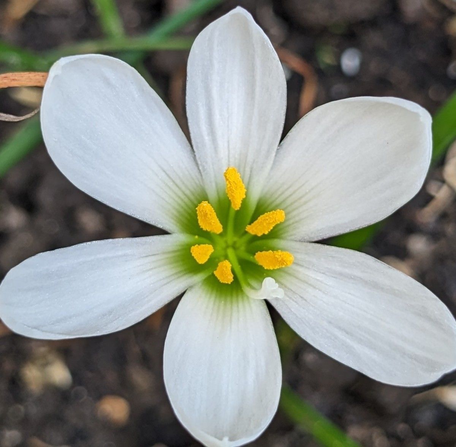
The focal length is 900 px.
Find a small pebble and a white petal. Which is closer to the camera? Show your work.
Small pebble: at (113, 410), depth ≈ 13.6 cm
White petal: at (234, 102), depth ≈ 10.1 cm
Compare the depths: 10.1 < 13.6
Closer: white petal
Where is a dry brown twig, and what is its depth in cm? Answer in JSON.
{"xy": [306, 76], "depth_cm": 14.1}
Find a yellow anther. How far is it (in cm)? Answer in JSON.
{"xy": [234, 187], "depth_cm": 10.1}
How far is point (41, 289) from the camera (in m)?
0.095
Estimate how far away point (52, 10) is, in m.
0.144
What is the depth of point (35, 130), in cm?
11.4
